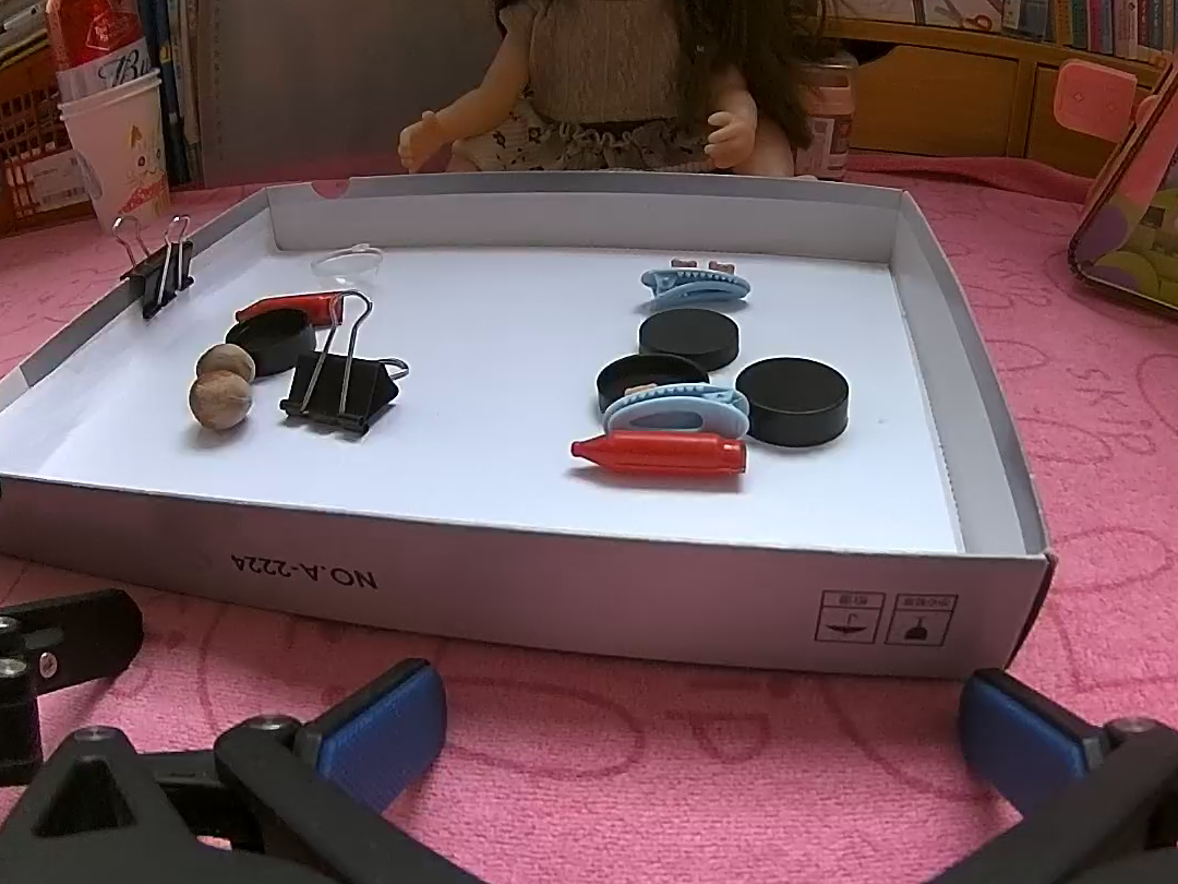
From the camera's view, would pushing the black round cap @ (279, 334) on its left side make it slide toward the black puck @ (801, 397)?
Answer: yes
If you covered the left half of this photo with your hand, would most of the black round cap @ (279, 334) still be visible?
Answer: no
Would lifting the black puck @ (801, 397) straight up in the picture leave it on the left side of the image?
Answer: no
